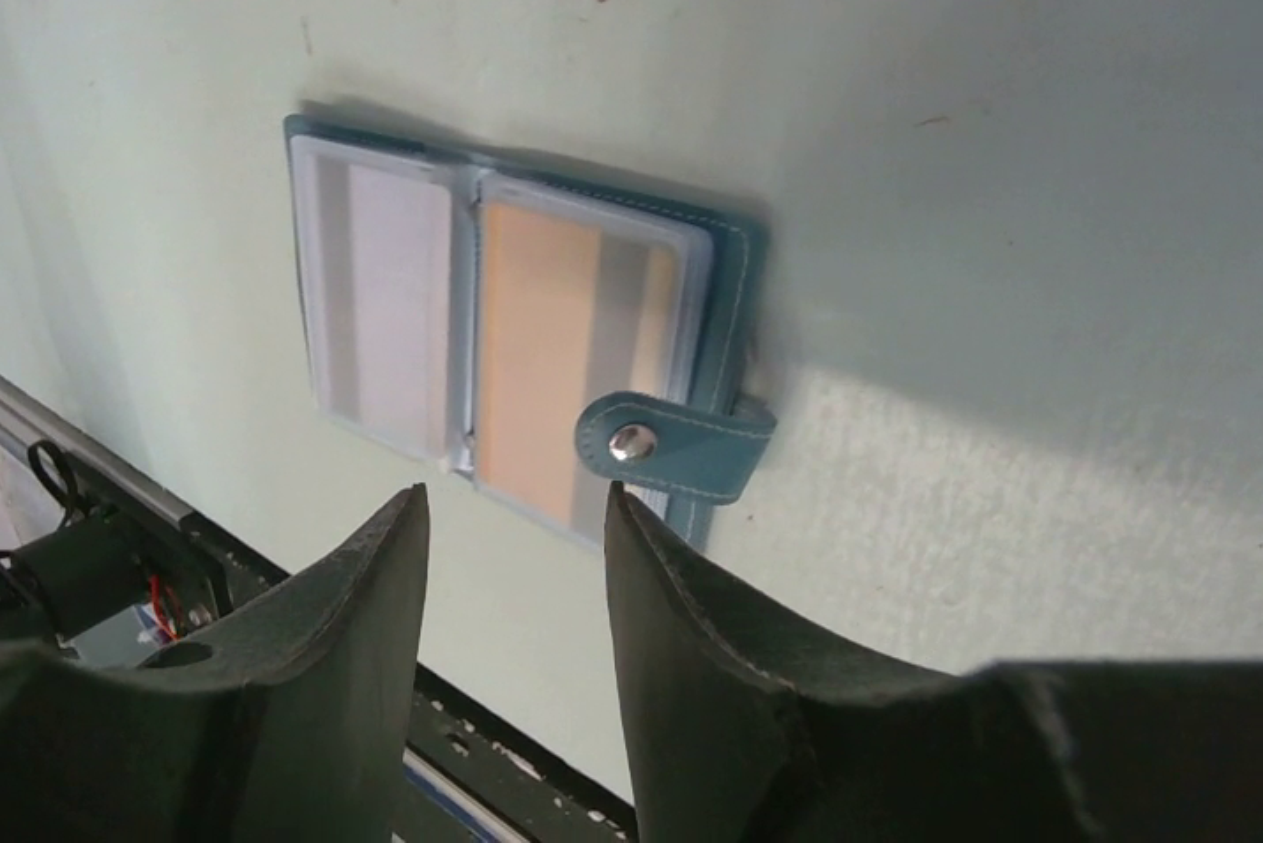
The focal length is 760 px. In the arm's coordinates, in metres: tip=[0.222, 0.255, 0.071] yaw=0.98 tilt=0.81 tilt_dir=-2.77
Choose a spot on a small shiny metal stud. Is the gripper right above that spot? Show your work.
Small shiny metal stud: at (633, 444)
Going straight down, the gripper lands at: (582, 462)
Offset right in the image ~ 0.008 m
Offset up in the image ~ 0.006 m
Image right, in the arm's axes = (cos(yaw), sin(yaw)) = (cos(0.98), sin(0.98)) = (0.557, 0.830)
Image up, in the arm's axes = (-sin(yaw), cos(yaw)) = (-0.830, 0.557)
Move = offset right * image right + offset up * image up = 0.008 * (0.557, 0.830) + 0.006 * (-0.830, 0.557) = (-0.001, 0.010) m
Target = tip + move = (0.222, 0.255) + (-0.001, 0.010) = (0.221, 0.265) m
Distance to move = sqrt((-0.001)**2 + 0.010**2) = 0.010 m
Lined up (within 0.02 m)? 0.010 < 0.02, so yes
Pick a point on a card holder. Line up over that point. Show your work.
Card holder: at (529, 299)
Going straight down, the gripper lands at: (582, 462)
Offset right in the image ~ -0.036 m
Offset up in the image ~ 0.024 m
Image right, in the arm's axes = (cos(yaw), sin(yaw)) = (cos(0.98), sin(0.98)) = (0.557, 0.830)
Image up, in the arm's axes = (-sin(yaw), cos(yaw)) = (-0.830, 0.557)
Move = offset right * image right + offset up * image up = -0.036 * (0.557, 0.830) + 0.024 * (-0.830, 0.557) = (-0.040, -0.017) m
Target = tip + move = (0.222, 0.255) + (-0.040, -0.017) = (0.182, 0.238) m
Distance to move = sqrt((-0.040)**2 + (-0.017)**2) = 0.043 m
Already lined up (within 0.02 m)? 0.043 >= 0.02, so no
